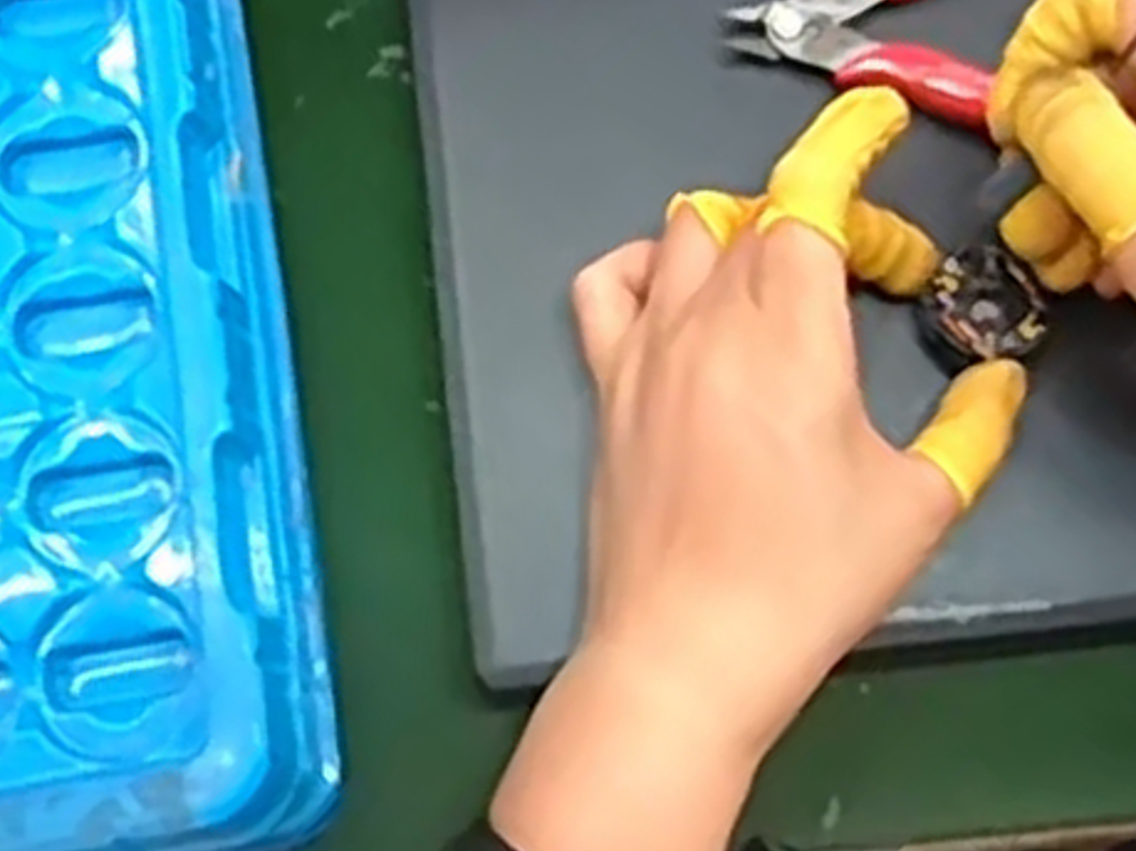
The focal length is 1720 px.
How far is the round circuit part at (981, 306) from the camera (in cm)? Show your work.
Opposite edges: (914, 307), (1048, 307)
Physical span: about 3.4 cm
Apparent span = 1048 - 914 = 134 px
Distance = focal length * physical span / apparent span = 1720 * 3.4 / 134 = 43.6 cm
